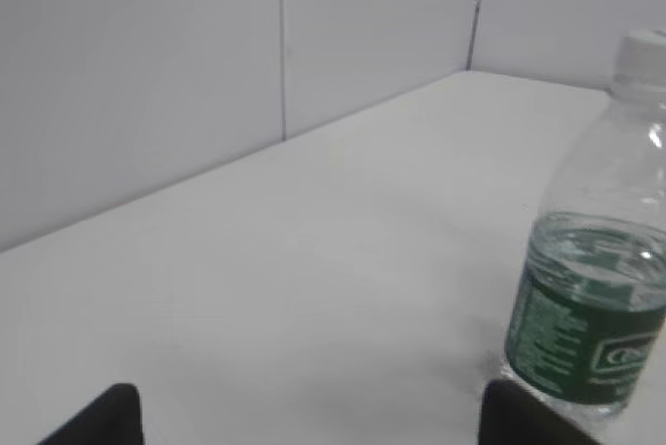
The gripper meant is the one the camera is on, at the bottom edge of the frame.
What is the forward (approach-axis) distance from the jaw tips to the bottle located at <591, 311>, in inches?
4.1 in
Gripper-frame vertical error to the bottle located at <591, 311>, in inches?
Down by 1.0 in
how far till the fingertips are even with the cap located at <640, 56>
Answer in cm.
12.0 cm
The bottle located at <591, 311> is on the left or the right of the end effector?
Right
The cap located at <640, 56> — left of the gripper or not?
No
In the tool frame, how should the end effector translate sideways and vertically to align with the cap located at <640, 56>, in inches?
Right by 4.7 in, up by 2.7 in
